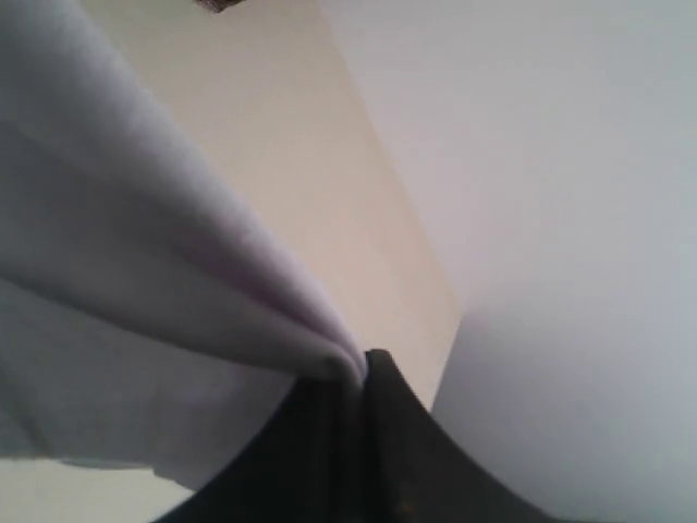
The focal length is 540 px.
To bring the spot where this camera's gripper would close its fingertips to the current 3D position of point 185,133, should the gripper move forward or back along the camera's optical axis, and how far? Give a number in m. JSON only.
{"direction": "forward", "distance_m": 0.388}

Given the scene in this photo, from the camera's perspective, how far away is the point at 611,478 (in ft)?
3.12

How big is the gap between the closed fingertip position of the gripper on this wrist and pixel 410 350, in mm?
650

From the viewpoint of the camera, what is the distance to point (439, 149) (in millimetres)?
776

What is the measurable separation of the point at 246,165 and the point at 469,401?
2.251ft

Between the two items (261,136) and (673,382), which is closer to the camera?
(261,136)

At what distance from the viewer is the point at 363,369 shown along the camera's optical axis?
4.11 inches

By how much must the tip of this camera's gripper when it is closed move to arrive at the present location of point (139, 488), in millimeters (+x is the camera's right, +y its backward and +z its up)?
(-153, -276, -147)

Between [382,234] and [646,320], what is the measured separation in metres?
0.39

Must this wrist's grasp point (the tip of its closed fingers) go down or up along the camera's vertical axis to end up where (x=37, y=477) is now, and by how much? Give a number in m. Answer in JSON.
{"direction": "down", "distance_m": 0.116}

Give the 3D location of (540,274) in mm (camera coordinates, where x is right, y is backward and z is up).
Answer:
(289, -803, -49)

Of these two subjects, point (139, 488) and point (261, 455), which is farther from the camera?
point (139, 488)

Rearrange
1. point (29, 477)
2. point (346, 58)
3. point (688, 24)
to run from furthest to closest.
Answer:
point (346, 58)
point (688, 24)
point (29, 477)

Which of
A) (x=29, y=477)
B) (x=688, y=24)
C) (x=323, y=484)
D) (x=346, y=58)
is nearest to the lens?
(x=323, y=484)

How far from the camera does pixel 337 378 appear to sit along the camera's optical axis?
10.1 cm

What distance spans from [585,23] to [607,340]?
1.502ft

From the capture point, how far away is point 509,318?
874 millimetres

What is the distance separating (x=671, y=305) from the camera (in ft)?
2.41

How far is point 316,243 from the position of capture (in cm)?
63.2

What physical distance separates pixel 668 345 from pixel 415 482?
2.749 feet

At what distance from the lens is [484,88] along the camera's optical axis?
2.296 feet

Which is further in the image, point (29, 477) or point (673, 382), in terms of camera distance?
point (673, 382)

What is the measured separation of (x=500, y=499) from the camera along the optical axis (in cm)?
6.6

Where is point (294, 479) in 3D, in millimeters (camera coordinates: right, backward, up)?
(-7, -69, -31)

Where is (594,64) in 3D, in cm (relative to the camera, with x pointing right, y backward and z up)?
(28.6, -62.7, 20.4)

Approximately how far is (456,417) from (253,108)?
75.5cm

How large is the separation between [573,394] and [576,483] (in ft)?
0.74
